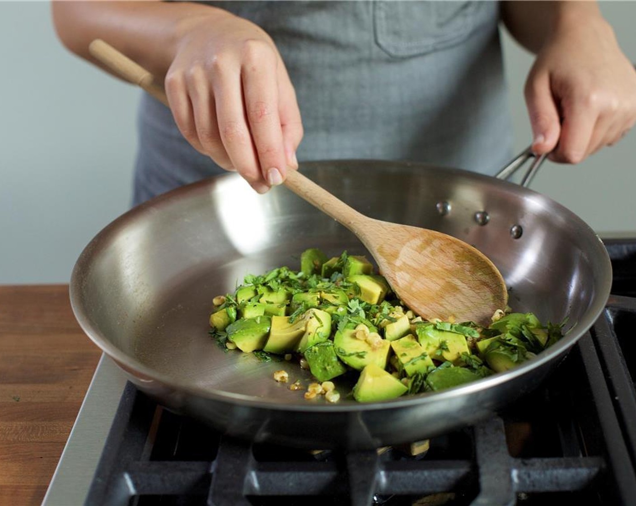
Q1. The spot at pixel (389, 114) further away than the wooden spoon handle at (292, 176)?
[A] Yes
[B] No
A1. A

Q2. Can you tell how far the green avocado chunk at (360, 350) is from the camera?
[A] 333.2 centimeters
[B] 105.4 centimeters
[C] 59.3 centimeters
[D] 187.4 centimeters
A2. C

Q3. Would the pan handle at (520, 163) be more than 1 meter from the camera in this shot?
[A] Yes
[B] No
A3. B

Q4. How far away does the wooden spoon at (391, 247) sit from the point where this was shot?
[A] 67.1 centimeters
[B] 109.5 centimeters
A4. A

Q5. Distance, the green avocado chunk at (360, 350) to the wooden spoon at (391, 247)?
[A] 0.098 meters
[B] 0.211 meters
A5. A

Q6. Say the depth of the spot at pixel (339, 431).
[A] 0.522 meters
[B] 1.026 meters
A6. A

